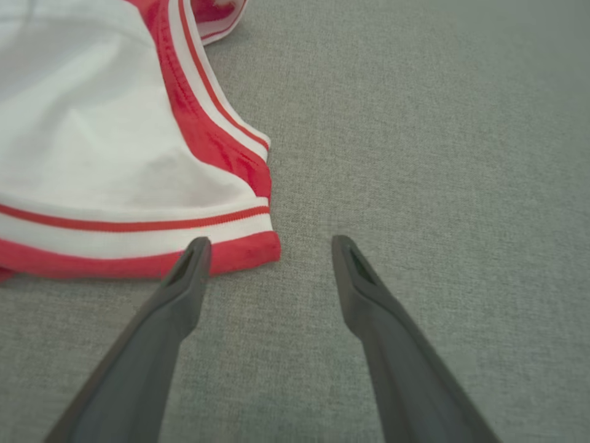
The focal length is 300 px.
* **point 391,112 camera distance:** 201 mm
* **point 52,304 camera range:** 113 mm
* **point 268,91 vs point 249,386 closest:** point 249,386
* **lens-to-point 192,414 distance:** 112 mm
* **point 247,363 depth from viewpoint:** 123 mm
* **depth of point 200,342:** 121 mm
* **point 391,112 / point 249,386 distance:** 177 mm
